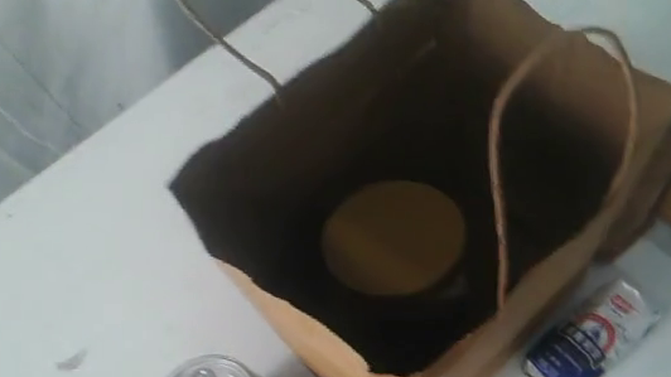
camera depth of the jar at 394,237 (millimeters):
394
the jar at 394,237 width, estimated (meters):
0.093
